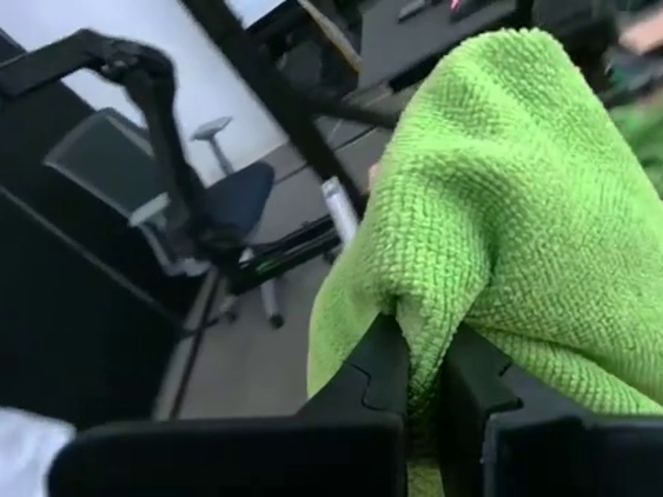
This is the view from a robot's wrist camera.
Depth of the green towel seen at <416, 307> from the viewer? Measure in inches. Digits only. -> 3.4
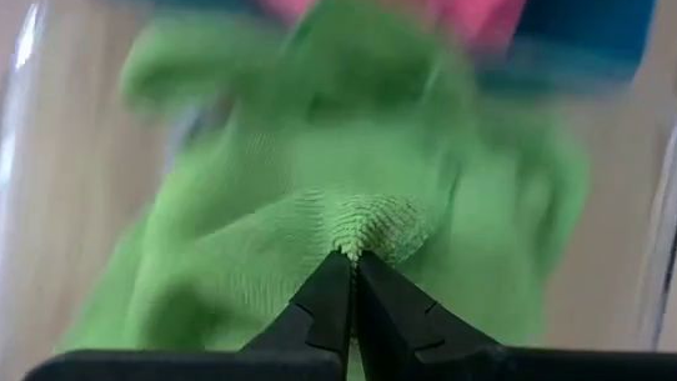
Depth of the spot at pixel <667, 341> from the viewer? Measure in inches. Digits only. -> 10.8
